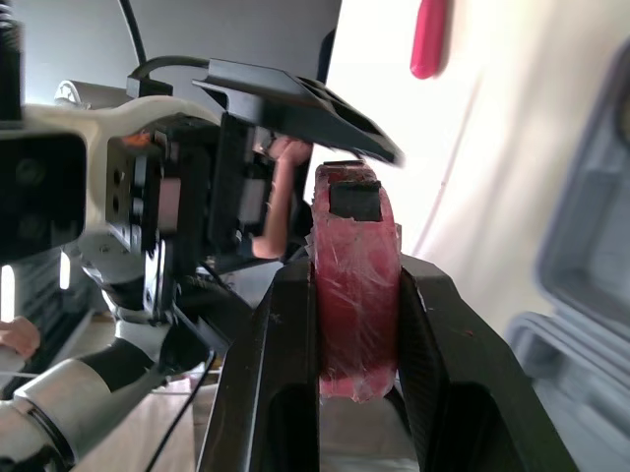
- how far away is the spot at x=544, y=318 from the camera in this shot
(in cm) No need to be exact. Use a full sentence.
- The spot at x=544, y=318 appears at a camera distance of 18 centimeters.
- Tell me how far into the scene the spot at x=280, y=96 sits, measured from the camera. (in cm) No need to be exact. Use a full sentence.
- The spot at x=280, y=96 lies at roughly 12 centimeters from the camera.
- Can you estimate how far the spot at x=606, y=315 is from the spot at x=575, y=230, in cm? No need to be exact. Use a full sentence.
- The Euclidean distance from the spot at x=575, y=230 to the spot at x=606, y=315 measures 4 centimeters.
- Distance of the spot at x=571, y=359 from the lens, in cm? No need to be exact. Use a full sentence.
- From the viewpoint of this photo, the spot at x=571, y=359 is 17 centimeters away.
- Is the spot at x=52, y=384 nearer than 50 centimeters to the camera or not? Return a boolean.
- true
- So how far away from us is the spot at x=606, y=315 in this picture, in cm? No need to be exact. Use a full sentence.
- The spot at x=606, y=315 sits 16 centimeters from the camera.
